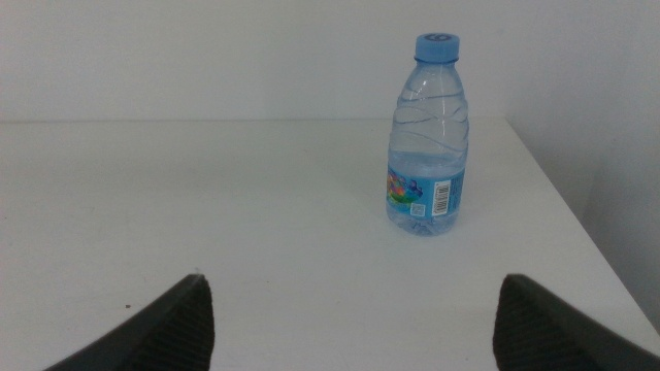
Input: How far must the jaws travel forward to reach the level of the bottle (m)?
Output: 0.249 m.
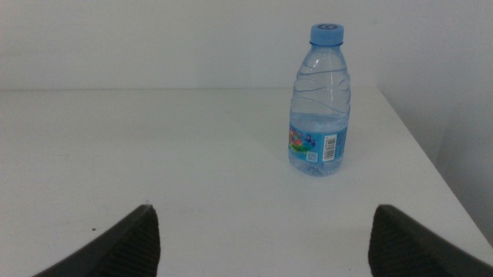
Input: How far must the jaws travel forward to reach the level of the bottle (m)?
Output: 0.247 m.
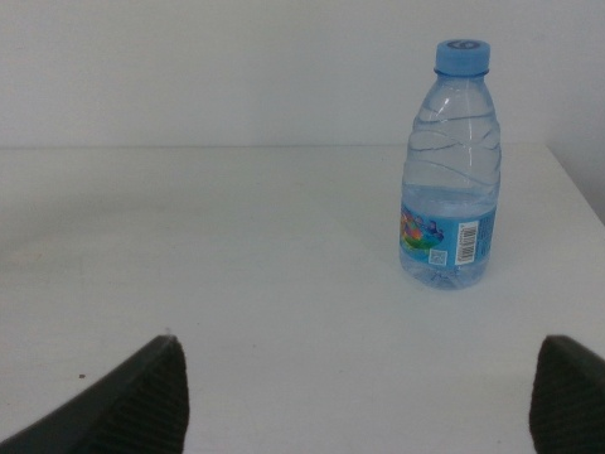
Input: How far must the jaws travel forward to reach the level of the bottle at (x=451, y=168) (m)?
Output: 0.248 m.
